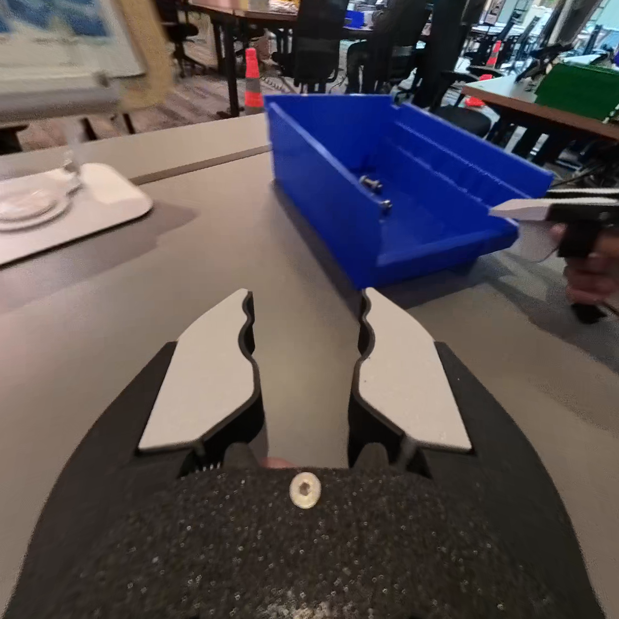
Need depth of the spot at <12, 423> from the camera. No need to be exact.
17 centimetres.
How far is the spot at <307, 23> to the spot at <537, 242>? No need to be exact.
286 centimetres.
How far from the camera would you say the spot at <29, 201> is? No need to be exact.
29 centimetres.
